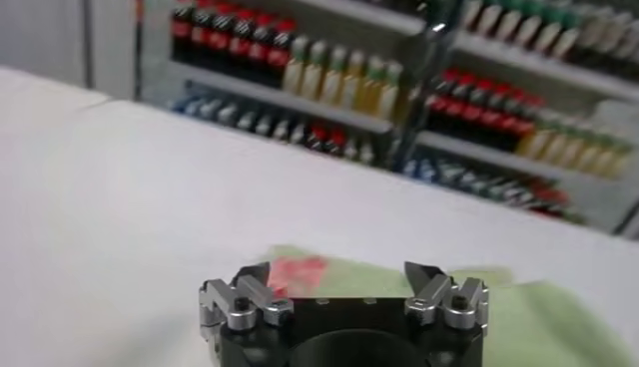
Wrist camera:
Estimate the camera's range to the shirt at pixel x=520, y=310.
34.8 centimeters.
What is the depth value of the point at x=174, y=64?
It's about 120.3 centimeters away.
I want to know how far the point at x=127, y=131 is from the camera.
Close to 46.3 centimeters.
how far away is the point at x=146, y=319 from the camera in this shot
Around 22.9 centimeters.
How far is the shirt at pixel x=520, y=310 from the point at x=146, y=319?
They're about 35.9 centimeters apart.
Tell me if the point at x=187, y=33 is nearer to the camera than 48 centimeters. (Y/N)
N
